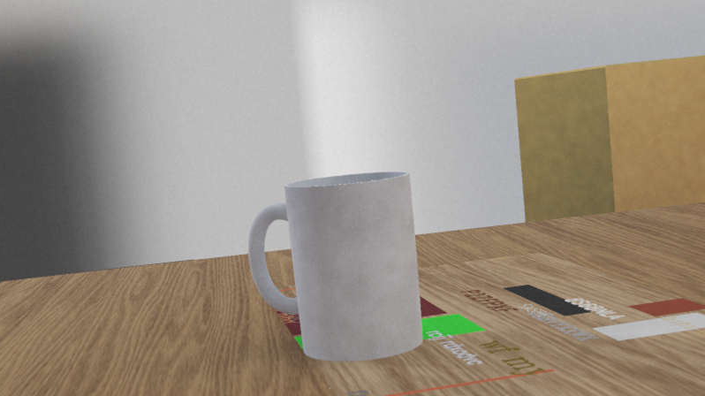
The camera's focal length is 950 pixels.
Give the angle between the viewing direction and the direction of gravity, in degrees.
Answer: Roughly 85 degrees
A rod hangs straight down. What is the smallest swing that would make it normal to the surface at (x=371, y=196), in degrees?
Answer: Roughly 90 degrees
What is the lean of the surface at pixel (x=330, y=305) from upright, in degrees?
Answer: Roughly 1 degree
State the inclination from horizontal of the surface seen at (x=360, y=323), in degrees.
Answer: Roughly 89 degrees
